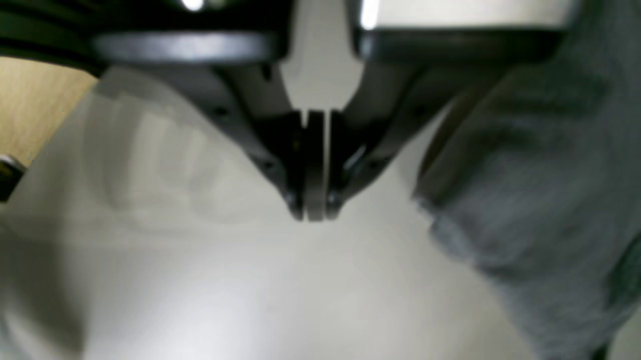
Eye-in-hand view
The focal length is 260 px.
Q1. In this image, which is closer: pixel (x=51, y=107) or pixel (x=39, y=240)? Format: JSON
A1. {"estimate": "pixel (x=39, y=240)"}

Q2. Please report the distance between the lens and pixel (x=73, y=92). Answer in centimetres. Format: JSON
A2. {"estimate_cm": 86.9}

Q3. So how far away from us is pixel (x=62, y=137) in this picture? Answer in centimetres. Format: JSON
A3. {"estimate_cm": 19.2}

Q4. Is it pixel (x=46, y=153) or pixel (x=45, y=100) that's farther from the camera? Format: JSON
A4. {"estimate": "pixel (x=45, y=100)"}

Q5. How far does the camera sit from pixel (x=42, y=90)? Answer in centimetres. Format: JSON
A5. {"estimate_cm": 86.4}

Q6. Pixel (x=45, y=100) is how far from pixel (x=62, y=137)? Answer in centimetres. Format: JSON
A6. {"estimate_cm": 101.6}

